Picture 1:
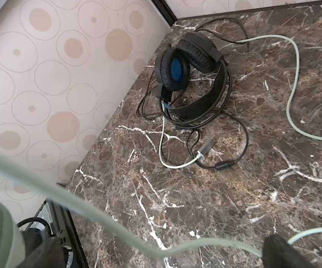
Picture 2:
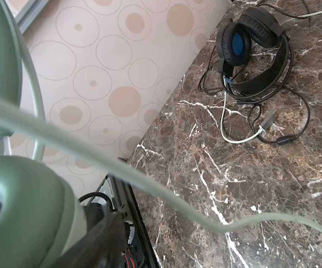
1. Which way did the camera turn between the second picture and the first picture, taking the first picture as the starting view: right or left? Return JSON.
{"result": "left"}
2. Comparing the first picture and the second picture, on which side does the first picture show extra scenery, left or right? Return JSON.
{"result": "right"}
